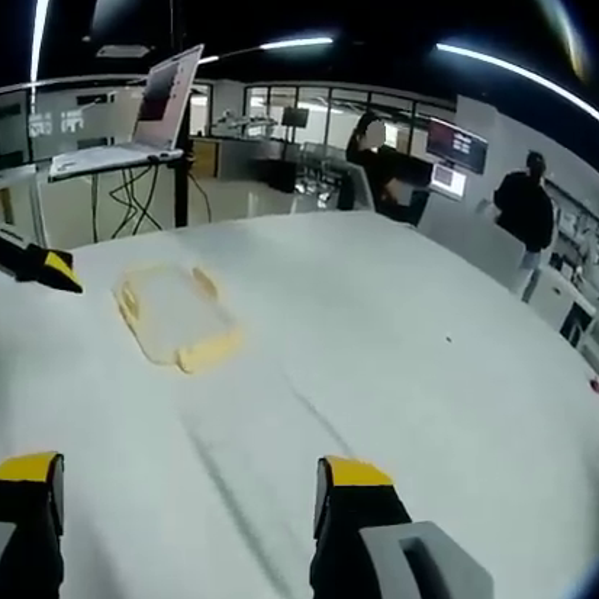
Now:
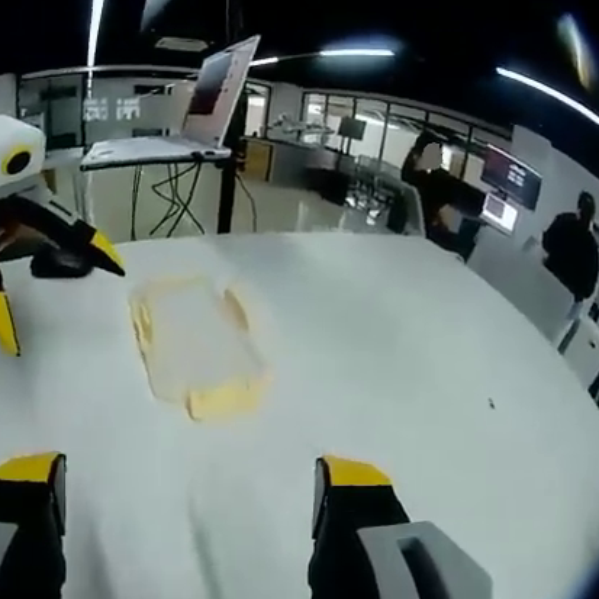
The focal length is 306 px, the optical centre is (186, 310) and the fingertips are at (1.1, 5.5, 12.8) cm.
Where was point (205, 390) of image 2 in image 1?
[191, 347]
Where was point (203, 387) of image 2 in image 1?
[189, 346]
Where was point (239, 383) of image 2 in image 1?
[219, 340]
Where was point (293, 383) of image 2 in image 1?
[265, 338]
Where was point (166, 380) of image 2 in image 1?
[156, 346]
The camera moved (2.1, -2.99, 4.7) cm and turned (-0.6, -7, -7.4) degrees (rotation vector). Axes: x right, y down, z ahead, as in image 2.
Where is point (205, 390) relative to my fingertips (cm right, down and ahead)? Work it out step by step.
Match in image 1: (191, 347)
Lens distortion: small
Corrected for the turn = (191, 347) rotated by (0.6, 7, 7.4) degrees = (224, 347)
Parallax in y = 347 - 390 = -43 px
Pixels from centre = 347 - 310 = 37 px
Depth = (focal length * move down - pixels from centre * move ahead) / parallax = (306 * (-2.99) - 37 * 4.7) / (-43) = (-914.94 - 173.9) / (-43) = -1088.84 / (-43) = 25.3 cm
Right of the camera ~ 1.6 cm
Down from the camera ~ 6.8 cm
From the fingertips = (right, down, depth) - fingertips = (1.6, 6.8, 25.3) - (1.1, 5.5, 12.8) = (0.5, 1.3, 12.5) cm
Is that point where the fingertips would close? no
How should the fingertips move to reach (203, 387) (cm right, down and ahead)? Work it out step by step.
Match in image 1: (189, 346)
Lens distortion: small
Corrected for the turn = (189, 346) rotated by (0.6, 7, 7.4) degrees = (222, 346)
Parallax in y = 346 - 387 = -41 px
Pixels from centre = 346 - 310 = 36 px
Depth = (focal length * move down - pixels from centre * move ahead) / parallax = (306 * (-2.99) - 36 * 4.7) / (-41) = (-914.94 - 169.2) / (-41) = -1084.14 / (-41) = 26.4 cm
Right of the camera ~ 1.5 cm
Down from the camera ~ 6.8 cm
From the fingertips = (right, down, depth) - fingertips = (1.5, 6.8, 26.4) - (1.1, 5.5, 12.8) = (0.4, 1.3, 13.6) cm
Is that point where the fingertips would close? no
